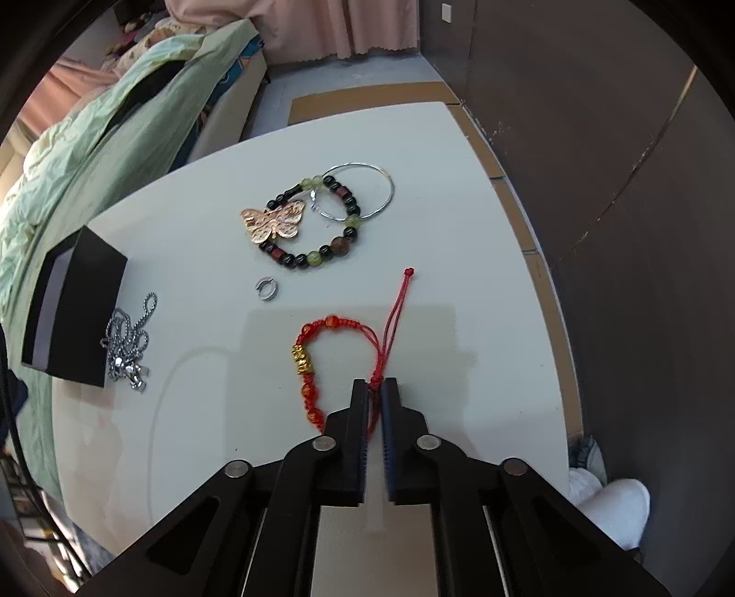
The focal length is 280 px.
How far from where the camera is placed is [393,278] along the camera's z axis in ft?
0.47

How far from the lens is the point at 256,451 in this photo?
0.12 metres

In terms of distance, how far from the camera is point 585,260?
1.457ft

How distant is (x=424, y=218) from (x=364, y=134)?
9.4 centimetres

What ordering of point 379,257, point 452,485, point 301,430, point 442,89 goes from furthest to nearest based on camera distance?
1. point 442,89
2. point 379,257
3. point 301,430
4. point 452,485

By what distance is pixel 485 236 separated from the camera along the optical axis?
14.3 centimetres

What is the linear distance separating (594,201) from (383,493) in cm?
57.2

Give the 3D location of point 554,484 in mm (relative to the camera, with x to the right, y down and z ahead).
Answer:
(89, 81, 97)

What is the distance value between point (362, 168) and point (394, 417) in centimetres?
15.3

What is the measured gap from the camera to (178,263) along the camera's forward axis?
165 millimetres

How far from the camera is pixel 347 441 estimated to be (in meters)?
0.08

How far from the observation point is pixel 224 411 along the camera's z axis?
0.13 meters

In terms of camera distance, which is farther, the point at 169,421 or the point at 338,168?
the point at 338,168

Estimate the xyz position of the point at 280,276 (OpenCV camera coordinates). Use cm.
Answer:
(-5.0, -2.2, 15.1)

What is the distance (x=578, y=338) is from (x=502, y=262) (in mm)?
540

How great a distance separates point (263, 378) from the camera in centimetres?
13.4

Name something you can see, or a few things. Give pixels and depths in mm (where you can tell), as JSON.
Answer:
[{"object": "thin silver bangle", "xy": [362, 193]}, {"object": "dark beaded bracelet", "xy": [321, 220]}, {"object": "red string bracelet", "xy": [321, 362]}, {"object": "table", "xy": [459, 193], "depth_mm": 154}]

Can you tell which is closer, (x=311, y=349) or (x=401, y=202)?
(x=311, y=349)
